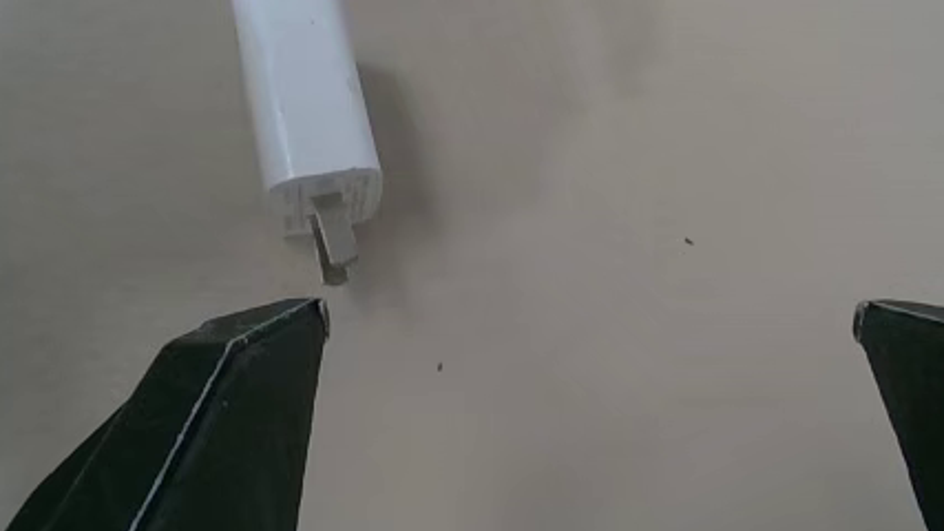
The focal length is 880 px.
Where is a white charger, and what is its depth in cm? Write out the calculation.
Pixel: (321, 171)
Endpoints: (256, 138), (365, 116)
Size in pixels = √((365 - 256)² + (138 - 116)²) = 111 px
Real size ≈ 2.2 cm
Distance = focal length · real size / size in pixels = 880 · 2.2 / 111 = 17.4 cm
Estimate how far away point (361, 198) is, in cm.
18.0
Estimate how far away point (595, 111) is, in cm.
22.5
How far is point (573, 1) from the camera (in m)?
0.236
